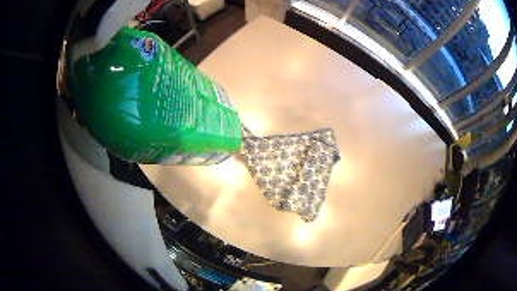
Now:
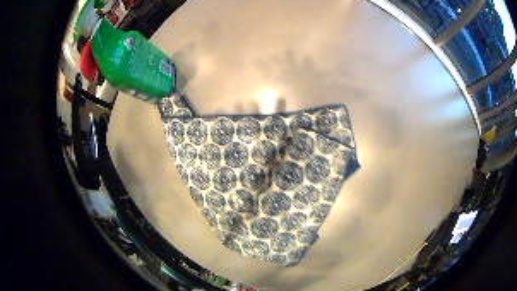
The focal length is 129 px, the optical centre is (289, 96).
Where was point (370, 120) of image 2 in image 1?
[344, 136]
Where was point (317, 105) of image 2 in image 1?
[318, 128]
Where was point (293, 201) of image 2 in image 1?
[314, 172]
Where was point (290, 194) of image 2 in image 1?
[312, 169]
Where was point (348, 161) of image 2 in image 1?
[334, 155]
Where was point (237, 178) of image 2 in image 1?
[285, 167]
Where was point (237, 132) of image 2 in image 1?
[283, 144]
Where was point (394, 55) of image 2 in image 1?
[360, 97]
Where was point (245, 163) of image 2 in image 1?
[288, 159]
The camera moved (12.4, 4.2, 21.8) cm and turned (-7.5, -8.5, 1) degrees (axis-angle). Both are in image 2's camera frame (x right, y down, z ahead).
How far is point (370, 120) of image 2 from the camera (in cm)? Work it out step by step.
Same point in image 1: (344, 136)
Lens distortion: too large to triangulate
Estimated depth ≈ 22.2 cm
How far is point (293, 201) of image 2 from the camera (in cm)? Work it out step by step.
Same point in image 1: (314, 172)
Lens distortion: too large to triangulate
Estimated depth ≈ 13.8 cm
